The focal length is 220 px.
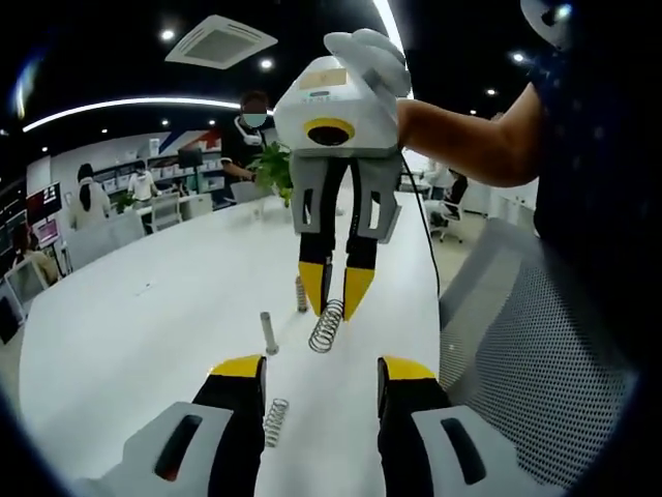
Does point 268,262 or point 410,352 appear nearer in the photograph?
point 410,352

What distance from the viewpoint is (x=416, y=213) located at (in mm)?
989

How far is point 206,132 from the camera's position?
3882mm

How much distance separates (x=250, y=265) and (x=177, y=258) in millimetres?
280

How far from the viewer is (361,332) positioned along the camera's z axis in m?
0.285

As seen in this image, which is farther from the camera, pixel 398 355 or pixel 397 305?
pixel 397 305

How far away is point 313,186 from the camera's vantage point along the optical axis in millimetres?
159

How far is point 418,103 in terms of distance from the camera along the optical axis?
18.7 centimetres

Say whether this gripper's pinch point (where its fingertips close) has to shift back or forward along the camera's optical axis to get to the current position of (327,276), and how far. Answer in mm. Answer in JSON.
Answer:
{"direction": "forward", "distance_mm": 57}

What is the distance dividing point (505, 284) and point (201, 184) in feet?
15.292

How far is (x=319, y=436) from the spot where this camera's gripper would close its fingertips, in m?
0.111

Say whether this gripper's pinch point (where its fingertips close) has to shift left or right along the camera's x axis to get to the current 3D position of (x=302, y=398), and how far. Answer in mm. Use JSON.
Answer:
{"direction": "left", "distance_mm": 31}

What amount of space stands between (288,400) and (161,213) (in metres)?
3.145

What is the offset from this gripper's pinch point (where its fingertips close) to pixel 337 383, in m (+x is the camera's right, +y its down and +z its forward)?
(0.006, 0.079, 0.094)

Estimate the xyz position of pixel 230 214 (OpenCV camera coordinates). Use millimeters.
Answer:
(-537, -225, 1095)

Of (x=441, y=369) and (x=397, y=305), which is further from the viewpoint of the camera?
(x=397, y=305)

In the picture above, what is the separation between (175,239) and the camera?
72.8cm

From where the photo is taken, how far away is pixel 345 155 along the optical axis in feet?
0.479

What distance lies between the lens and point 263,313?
0.764ft

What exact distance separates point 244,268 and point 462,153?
475 millimetres

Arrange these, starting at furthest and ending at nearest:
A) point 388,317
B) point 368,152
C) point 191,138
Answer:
point 191,138
point 388,317
point 368,152

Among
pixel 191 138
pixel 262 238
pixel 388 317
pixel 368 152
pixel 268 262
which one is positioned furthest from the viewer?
pixel 191 138

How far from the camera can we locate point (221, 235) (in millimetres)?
740

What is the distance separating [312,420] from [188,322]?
0.253m

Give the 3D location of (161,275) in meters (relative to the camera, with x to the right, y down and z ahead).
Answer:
(-0.430, 0.051, 0.444)

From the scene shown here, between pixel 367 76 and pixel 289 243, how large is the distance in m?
0.560

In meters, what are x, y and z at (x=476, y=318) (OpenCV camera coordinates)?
(0.198, 0.083, 0.238)
